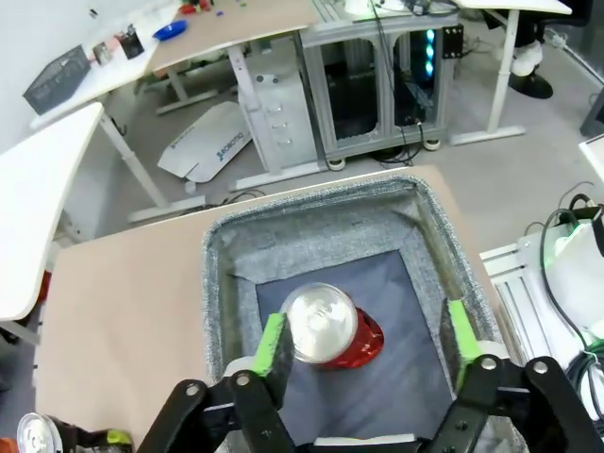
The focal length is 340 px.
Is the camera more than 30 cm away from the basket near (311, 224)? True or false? True
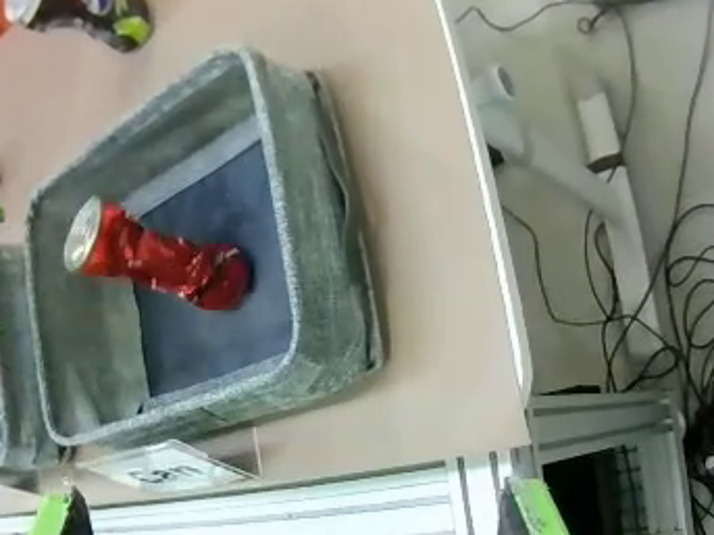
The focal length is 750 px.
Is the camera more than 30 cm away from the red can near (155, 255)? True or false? True
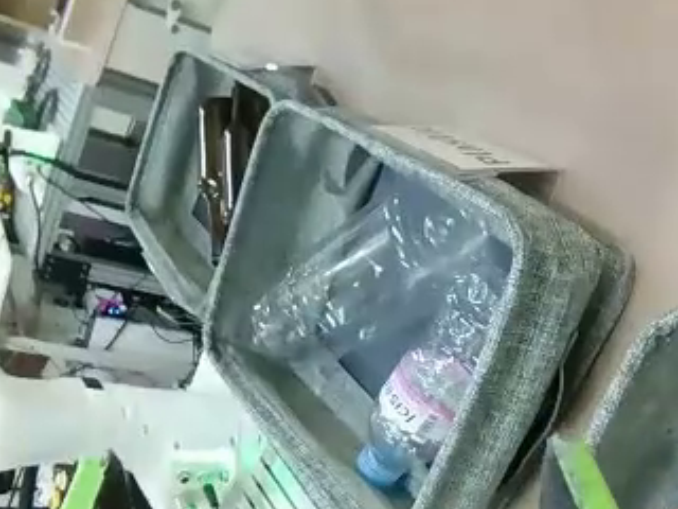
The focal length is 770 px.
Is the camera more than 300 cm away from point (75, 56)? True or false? False
